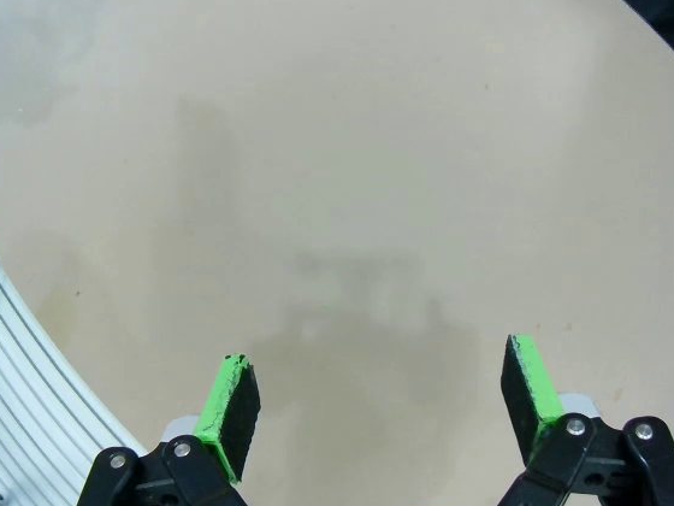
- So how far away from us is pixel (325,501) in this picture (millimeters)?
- 286 millimeters
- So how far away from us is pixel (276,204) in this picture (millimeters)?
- 317 millimeters
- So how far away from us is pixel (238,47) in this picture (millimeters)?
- 342 millimeters
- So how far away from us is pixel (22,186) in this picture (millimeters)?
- 315 millimeters
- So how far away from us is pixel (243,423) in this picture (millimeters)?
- 115 millimeters
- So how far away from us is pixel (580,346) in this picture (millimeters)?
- 305 millimeters
